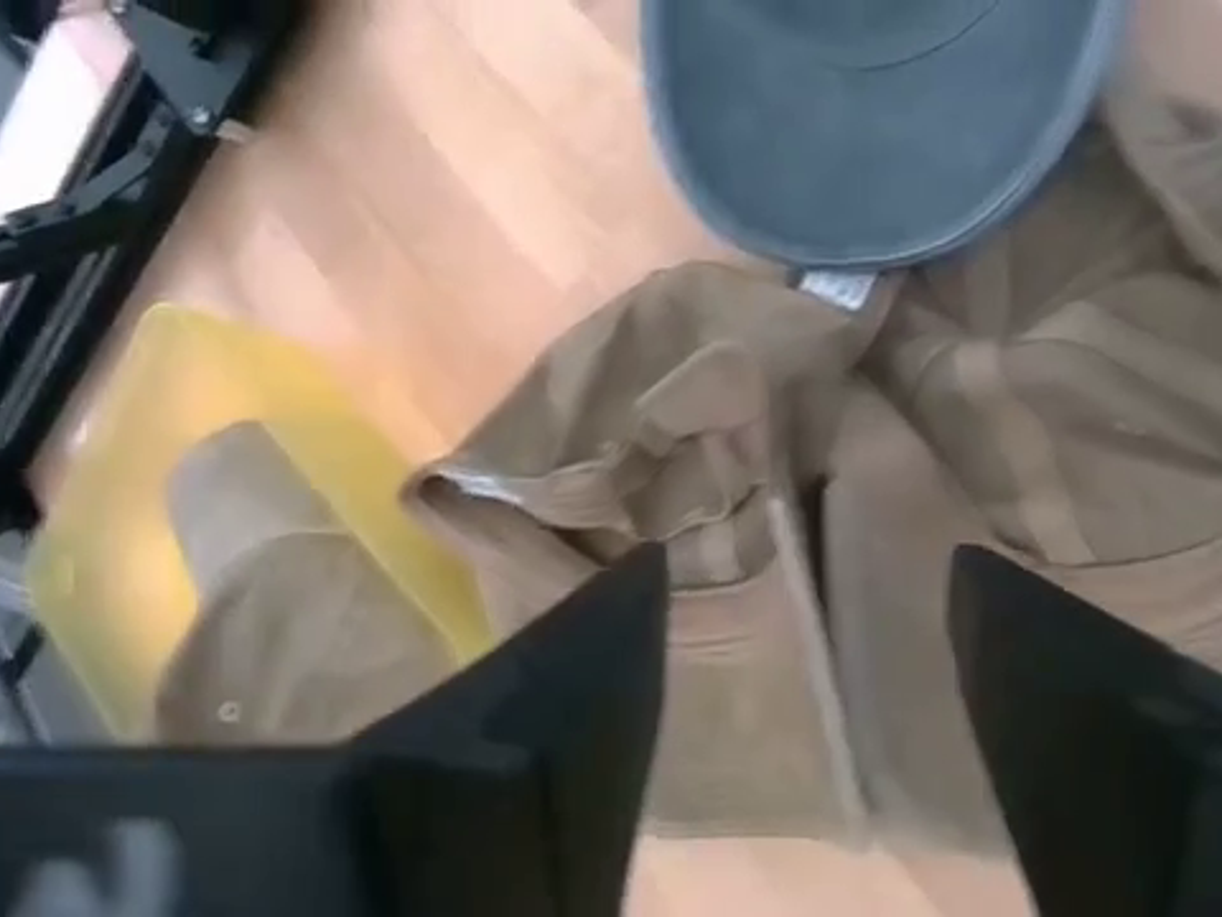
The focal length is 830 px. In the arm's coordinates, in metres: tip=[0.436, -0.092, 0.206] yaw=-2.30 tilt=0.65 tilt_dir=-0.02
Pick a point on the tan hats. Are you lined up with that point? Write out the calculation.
Tan hats: pixel (994, 510)
Going straight down, the gripper lands at: (1023, 565)
Gap right in the image ~ -0.009 m
Gap up in the image ~ 0.019 m
Image right, in the arm's axes = (cos(yaw), sin(yaw)) = (cos(-2.30), sin(-2.30)) = (-0.666, -0.746)
Image up, in the arm's axes = (-sin(yaw), cos(yaw)) = (0.746, -0.666)
Move = gap right * image right + gap up * image up = -0.009 * (-0.666, -0.746) + 0.019 * (0.746, -0.666) = (0.020, -0.006) m
New position = tip + move = (0.436, -0.092) + (0.020, -0.006) = (0.456, -0.098) m
Length of the move = sqrt(0.020**2 + (-0.006)**2) = 0.021 m
Lined up (within 0.02 m)? 0.021 >= 0.02, so no
